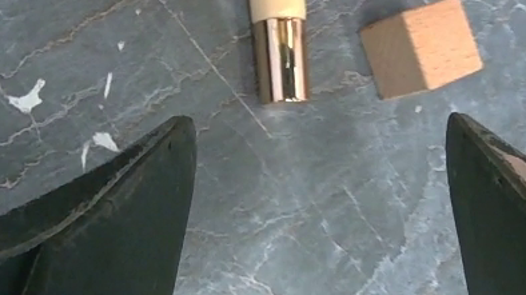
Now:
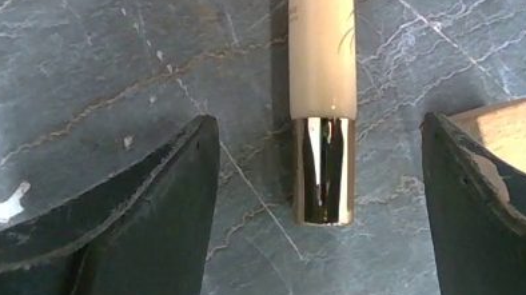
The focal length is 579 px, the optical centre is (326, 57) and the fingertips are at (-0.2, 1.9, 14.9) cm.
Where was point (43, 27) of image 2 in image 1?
out of view
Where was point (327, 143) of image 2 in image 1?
[285, 38]
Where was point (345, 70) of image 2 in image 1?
out of view
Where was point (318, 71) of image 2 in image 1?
out of view
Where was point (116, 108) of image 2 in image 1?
[109, 19]
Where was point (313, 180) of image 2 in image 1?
[273, 71]
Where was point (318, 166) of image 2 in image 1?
[276, 59]
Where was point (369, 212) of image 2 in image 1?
[321, 100]
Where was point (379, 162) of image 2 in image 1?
[327, 60]
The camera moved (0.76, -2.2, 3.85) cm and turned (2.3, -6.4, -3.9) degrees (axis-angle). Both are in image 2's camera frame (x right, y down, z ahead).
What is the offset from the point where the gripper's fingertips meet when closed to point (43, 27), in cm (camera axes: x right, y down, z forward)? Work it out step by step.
Match in image 1: out of view, so can't triangulate
Depth ~ 14.8 cm
Right of the camera = (x - centre x) * depth / focal length = (43 - 326) * 14.8 / 579 = -7.2 cm
Down from the camera = (y - centre y) * depth / focal length = (27 - 57) * 14.8 / 579 = -0.8 cm
From the fingertips = (right, down, depth) - fingertips = (-7.2, -0.8, 14.8) - (-0.2, 1.9, 14.9) = (-7.0, -2.7, -0.1) cm
Would closing now pinch that exact spot? no
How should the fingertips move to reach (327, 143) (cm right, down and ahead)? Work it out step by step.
Match in image 1: (285, 38)
Lens distortion: small
Without the rotation = (285, 38) rotated by (-2.3, 6.4, 3.9) degrees = (350, 61)
Parallax in y = 61 - 143 = -82 px
Pixels from centre = 61 - 57 = 4 px
Depth = (focal length * move down - pixels from centre * move ahead) / parallax = (579 * (-2.2) - 4 * 3.85) / (-82) = (-1273.8 - 15.4) / (-82) = -1289.2 / (-82) = 15.7 cm
Right of the camera = (x - centre x) * depth / focal length = (327 - 326) * 15.7 / 579 = 0.0 cm
Down from the camera = (y - centre y) * depth / focal length = (143 - 57) * 15.7 / 579 = 2.3 cm
From the fingertips = (right, down, depth) - fingertips = (0.0, 2.3, 15.7) - (-0.2, 1.9, 14.9) = (0.2, 0.4, 0.8) cm
Would closing now pinch that exact spot? yes
